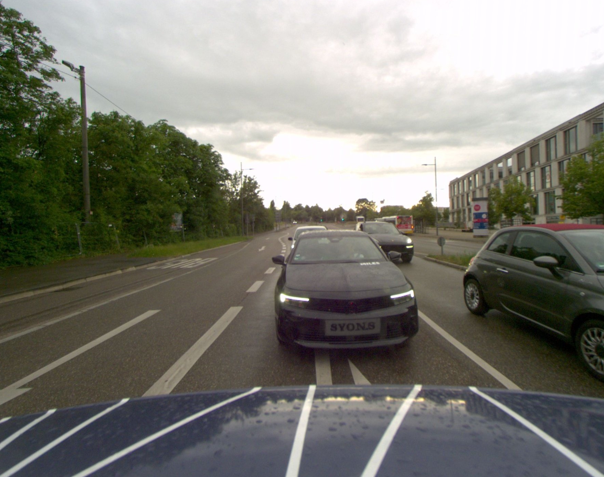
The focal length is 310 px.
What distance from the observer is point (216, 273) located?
12123 mm

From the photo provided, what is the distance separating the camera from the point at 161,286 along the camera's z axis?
32.8 ft

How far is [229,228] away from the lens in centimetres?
4858

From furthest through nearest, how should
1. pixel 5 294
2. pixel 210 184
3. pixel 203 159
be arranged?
pixel 210 184 → pixel 203 159 → pixel 5 294

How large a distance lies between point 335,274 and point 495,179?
71.9 meters

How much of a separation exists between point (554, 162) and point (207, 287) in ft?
177

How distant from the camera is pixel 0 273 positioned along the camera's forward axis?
43.0 feet

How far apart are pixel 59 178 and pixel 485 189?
75.0 m

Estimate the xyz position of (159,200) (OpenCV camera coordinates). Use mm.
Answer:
(-11717, -3149, 26113)

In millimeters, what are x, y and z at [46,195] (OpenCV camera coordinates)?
(-13221, -2245, 16655)

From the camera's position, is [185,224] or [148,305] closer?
[148,305]

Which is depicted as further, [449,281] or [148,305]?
[449,281]

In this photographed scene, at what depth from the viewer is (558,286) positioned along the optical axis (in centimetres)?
337

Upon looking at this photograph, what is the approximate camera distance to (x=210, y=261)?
16.7 m

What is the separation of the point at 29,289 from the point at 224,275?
18.4 feet

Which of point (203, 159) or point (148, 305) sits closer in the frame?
point (148, 305)

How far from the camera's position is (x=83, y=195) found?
65.5 ft

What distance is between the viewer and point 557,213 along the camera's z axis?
142 ft

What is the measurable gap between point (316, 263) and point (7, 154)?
14.4 metres

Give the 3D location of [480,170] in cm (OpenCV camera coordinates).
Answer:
(4184, -1598, 7090)

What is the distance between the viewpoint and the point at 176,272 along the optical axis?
13.3 metres

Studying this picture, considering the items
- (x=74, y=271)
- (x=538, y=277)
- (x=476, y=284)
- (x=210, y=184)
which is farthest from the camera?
(x=210, y=184)

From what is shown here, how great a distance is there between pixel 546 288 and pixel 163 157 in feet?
113
